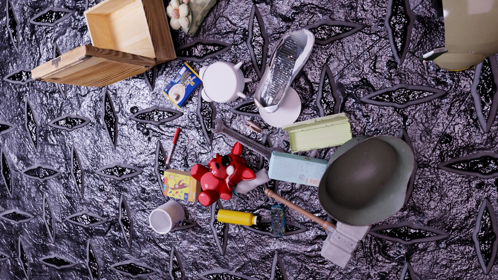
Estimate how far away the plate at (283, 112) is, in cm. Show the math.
Opposite edges: (263, 120), (299, 96)
Physical size parallel to the image plane ~ 13.3 cm
Apparent size = sqrt((299 - 263)**2 + (120 - 96)**2) = 43 px
Focal length ~ 360 px
Depth = focal length * physical size / apparent size = 360 * 13.3 / 43 = 111.3 cm
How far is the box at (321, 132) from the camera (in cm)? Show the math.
Opposite edges: (289, 140), (350, 127)
Physical size parallel to the image plane ~ 18.1 cm
Apparent size = sqrt((350 - 289)**2 + (140 - 127)**2) = 62 px
Depth = focal length * physical size / apparent size = 360 * 18.1 / 62 = 105.1 cm
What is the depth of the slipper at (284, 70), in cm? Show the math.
Opposite edges: (305, 28), (260, 108)
Physical size parallel to the image plane ~ 27.0 cm
Apparent size = sqrt((305 - 260)**2 + (108 - 28)**2) = 92 px
Depth = focal length * physical size / apparent size = 360 * 27.0 / 92 = 105.7 cm
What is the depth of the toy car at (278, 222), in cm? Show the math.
Opposite edges: (276, 205), (279, 236)
Physical size parallel to the image plane ~ 10.2 cm
Apparent size = sqrt((279 - 276)**2 + (236 - 205)**2) = 31 px
Depth = focal length * physical size / apparent size = 360 * 10.2 / 31 = 118.5 cm
